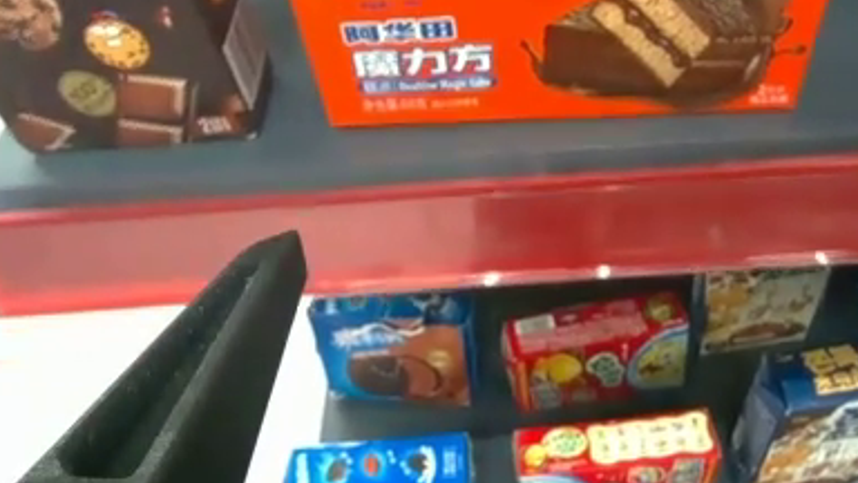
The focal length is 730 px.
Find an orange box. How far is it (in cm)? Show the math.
Position in the image: (553, 7)
Edge pixels: (296, 11), (823, 11)
Span in pixels = 823 - 296 = 527 px
True span ≈ 17.0 cm
Distance from the camera = focal length * true span / span in pixels = 730 * 17.0 / 527 = 23.5 cm
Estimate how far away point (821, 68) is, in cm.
28.4
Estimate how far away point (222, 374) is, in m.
0.094
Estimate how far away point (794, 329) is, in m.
0.656
